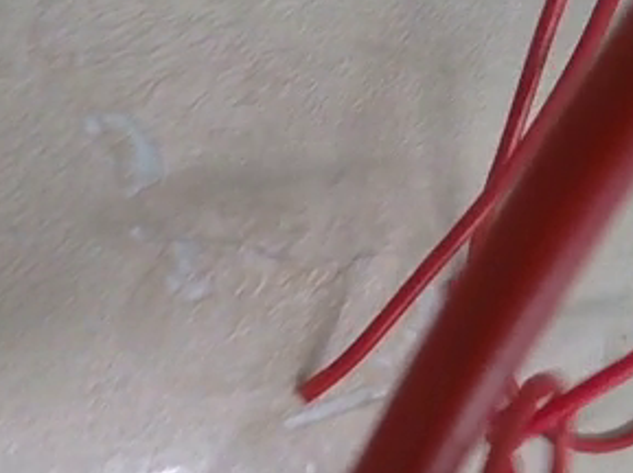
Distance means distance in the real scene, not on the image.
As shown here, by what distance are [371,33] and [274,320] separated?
0.054 m

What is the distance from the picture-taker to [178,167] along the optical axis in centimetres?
13.9

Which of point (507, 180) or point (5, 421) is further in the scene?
point (507, 180)

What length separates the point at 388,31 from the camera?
0.530 feet

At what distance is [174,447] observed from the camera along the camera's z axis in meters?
0.144

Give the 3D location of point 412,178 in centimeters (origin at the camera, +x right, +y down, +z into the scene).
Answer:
(1.7, -1.1, 16.9)

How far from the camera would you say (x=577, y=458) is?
20.8cm

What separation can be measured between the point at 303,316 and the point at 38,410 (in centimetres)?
5.2

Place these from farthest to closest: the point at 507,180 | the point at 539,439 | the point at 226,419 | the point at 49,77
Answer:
the point at 539,439, the point at 507,180, the point at 226,419, the point at 49,77

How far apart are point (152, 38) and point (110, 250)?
34 mm

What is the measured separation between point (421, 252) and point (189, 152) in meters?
0.055

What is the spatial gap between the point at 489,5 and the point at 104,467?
0.370 ft

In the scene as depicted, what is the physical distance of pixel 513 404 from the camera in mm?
193

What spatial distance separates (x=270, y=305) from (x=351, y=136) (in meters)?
0.034

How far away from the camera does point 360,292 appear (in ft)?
0.539

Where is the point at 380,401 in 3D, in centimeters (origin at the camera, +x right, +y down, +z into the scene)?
(1.2, 3.3, 17.0)

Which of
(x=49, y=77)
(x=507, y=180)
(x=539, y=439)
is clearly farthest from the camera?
(x=539, y=439)

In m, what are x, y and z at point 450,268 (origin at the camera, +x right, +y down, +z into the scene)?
(0.026, 0.007, 0.177)

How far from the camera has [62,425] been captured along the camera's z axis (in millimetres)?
131

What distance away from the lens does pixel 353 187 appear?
161mm

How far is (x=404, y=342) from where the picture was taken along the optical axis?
0.172 metres

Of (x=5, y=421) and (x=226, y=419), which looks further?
(x=226, y=419)

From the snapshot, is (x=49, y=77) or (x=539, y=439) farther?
(x=539, y=439)
